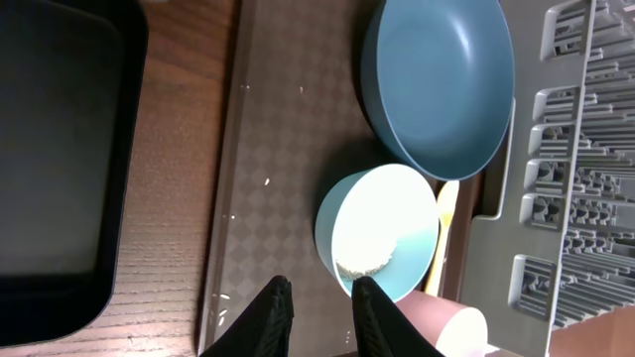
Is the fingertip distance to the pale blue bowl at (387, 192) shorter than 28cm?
Yes.

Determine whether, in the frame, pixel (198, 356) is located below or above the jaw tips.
Below.

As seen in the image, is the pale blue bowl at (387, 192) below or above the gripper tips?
Above.

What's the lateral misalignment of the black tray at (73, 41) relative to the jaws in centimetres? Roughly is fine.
left 14

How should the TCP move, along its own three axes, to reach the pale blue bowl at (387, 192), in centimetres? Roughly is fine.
right 6, down 7, forward 19

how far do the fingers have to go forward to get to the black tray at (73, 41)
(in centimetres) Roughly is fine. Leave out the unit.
13

